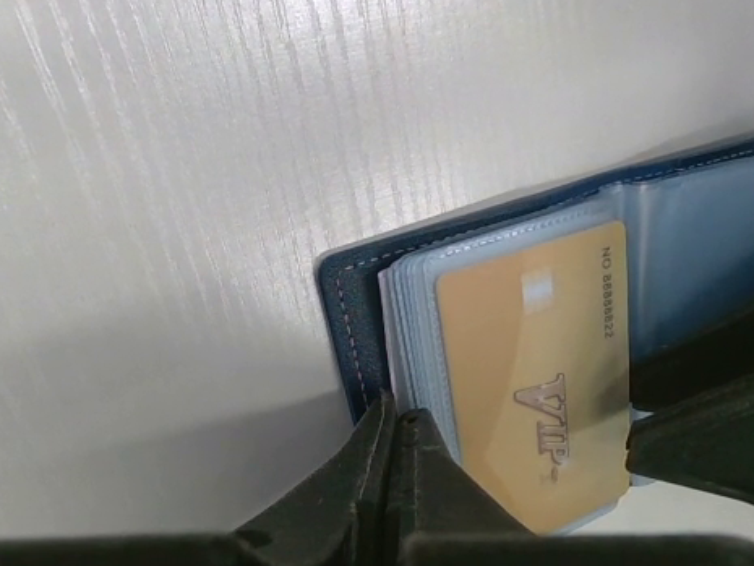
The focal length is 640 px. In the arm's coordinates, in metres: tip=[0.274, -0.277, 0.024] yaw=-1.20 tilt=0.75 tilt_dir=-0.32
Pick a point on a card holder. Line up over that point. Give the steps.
Card holder: at (347, 273)
Where the gripper would land: (390, 410)
Gap right in the image ≈ -0.010 m
Gap up in the image ≈ 0.036 m
Image right, in the arm's axes = (cos(yaw), sin(yaw)) = (cos(-1.20), sin(-1.20)) = (0.362, -0.932)
Image up, in the arm's axes = (-sin(yaw), cos(yaw)) = (0.932, 0.362)
Move = gap right · image right + gap up · image up = -0.010 · (0.362, -0.932) + 0.036 · (0.932, 0.362) = (0.030, 0.022) m
Goal = tip + move = (0.274, -0.277) + (0.030, 0.022) = (0.304, -0.255) m
Distance to move = √(0.030² + 0.022²) = 0.037 m
Lined up already (within 0.02 m)? 0.037 ≥ 0.02, so no
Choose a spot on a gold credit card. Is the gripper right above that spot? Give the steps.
Gold credit card: at (534, 317)
Where the gripper would land: (390, 410)
Gap right in the image ≈ 0.034 m
Gap up in the image ≈ 0.022 m
Image right, in the arm's axes = (cos(yaw), sin(yaw)) = (cos(-1.20), sin(-1.20)) = (0.362, -0.932)
Image up, in the arm's axes = (-sin(yaw), cos(yaw)) = (0.932, 0.362)
Move = gap right · image right + gap up · image up = 0.034 · (0.362, -0.932) + 0.022 · (0.932, 0.362) = (0.033, -0.024) m
Goal = tip + move = (0.274, -0.277) + (0.033, -0.024) = (0.307, -0.301) m
Distance to move = √(0.033² + (-0.024)²) = 0.041 m
Lined up (within 0.02 m)? 0.041 ≥ 0.02, so no
